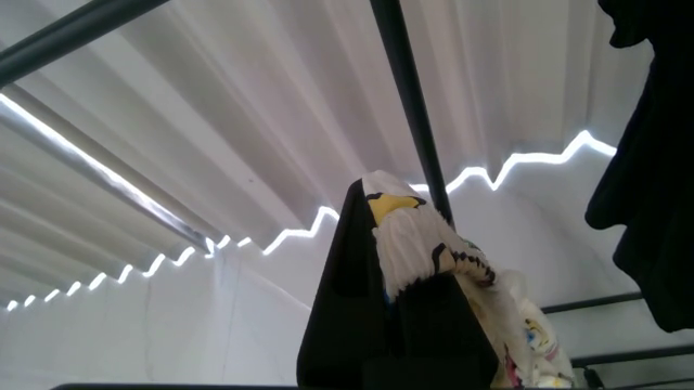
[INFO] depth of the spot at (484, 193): 1.3 meters.
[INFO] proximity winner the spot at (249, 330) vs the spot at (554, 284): The spot at (554, 284).
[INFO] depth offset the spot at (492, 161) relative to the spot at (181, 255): -0.3 meters.
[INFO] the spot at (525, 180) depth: 1.3 meters.
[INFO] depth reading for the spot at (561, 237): 1.1 meters.
